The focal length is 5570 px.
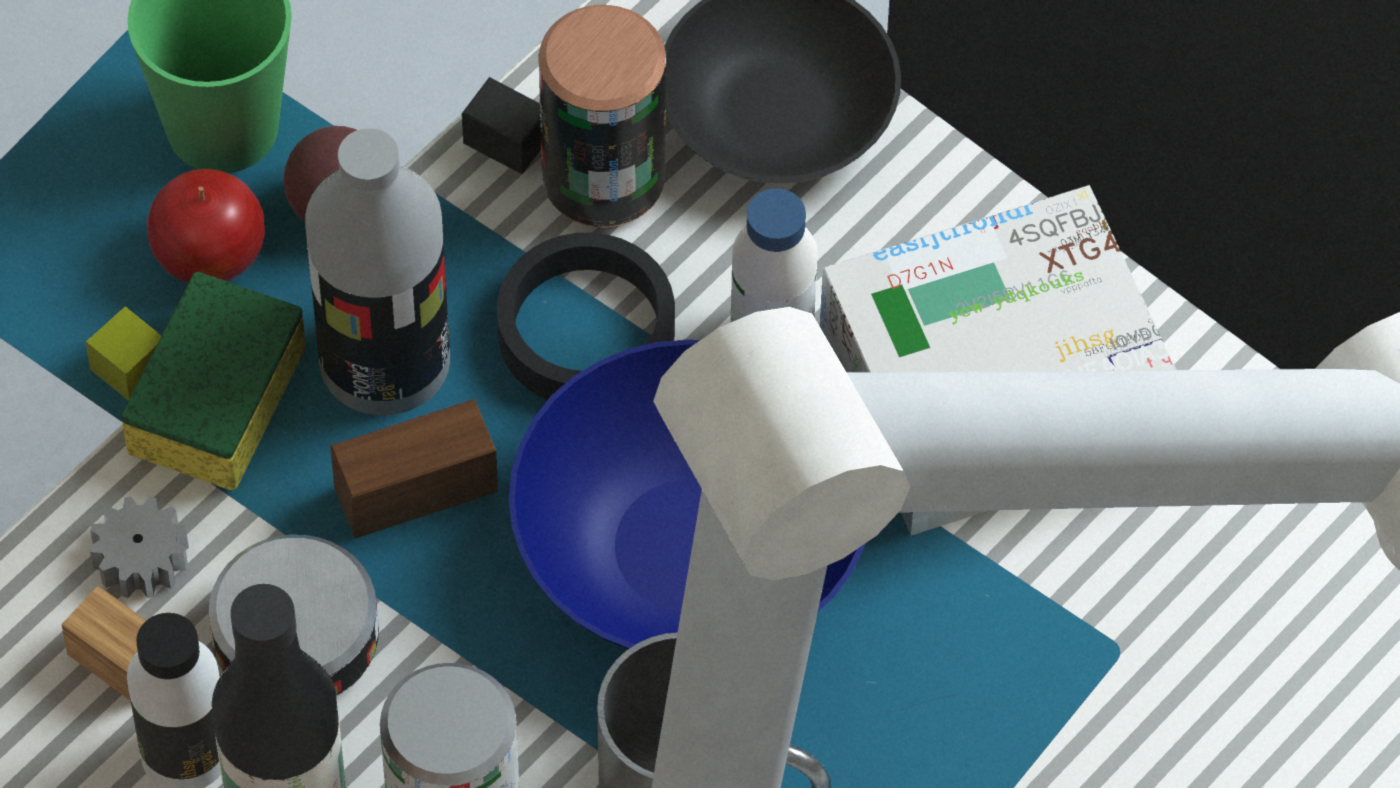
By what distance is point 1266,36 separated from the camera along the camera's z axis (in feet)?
10.343

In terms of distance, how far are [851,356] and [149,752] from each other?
0.420m

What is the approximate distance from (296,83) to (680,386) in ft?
6.108

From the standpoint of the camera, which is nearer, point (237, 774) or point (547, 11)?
point (237, 774)

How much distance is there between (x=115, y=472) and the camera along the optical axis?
2896mm

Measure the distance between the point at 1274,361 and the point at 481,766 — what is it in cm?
88.4

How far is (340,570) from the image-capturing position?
2.828 m

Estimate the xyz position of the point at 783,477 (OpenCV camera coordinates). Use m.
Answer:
(0.030, 0.030, 1.998)

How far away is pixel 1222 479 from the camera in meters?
2.114

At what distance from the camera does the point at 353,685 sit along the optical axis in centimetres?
283.5

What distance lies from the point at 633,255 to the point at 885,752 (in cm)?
30.9

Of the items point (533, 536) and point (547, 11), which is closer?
point (533, 536)

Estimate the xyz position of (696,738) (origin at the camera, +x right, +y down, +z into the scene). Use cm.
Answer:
(-0.1, 13.5, 218.5)

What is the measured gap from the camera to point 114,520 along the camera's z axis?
2.860 meters

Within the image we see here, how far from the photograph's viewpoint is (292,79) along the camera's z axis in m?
3.861

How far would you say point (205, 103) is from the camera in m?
2.910

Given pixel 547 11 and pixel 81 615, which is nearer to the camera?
pixel 81 615

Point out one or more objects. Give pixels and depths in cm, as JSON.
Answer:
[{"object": "block", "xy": [103, 637], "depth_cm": 281.0}, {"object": "bottle", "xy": [274, 702], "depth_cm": 263.7}]
